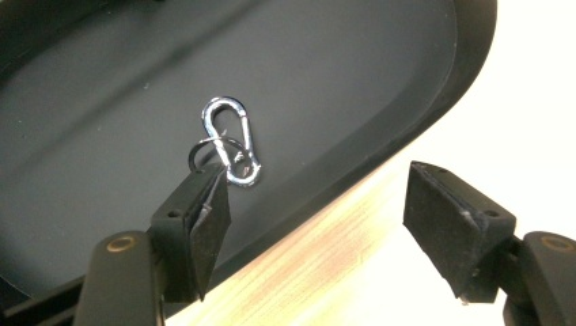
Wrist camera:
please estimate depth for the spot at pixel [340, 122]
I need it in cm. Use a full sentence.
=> The z-distance from the camera to the spot at pixel [340, 122] is 16.5cm.
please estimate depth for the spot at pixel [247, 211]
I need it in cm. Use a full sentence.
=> The z-distance from the camera to the spot at pixel [247, 211] is 15.8cm.
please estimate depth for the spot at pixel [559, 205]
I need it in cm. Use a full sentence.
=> The z-distance from the camera to the spot at pixel [559, 205] is 17.5cm.
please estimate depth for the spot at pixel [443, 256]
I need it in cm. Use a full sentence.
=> The z-distance from the camera to the spot at pixel [443, 256] is 8.0cm.
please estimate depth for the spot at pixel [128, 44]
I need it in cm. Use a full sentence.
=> The z-distance from the camera to the spot at pixel [128, 44] is 15.7cm.
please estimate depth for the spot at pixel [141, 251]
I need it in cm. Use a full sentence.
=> The z-distance from the camera to the spot at pixel [141, 251] is 6.3cm.
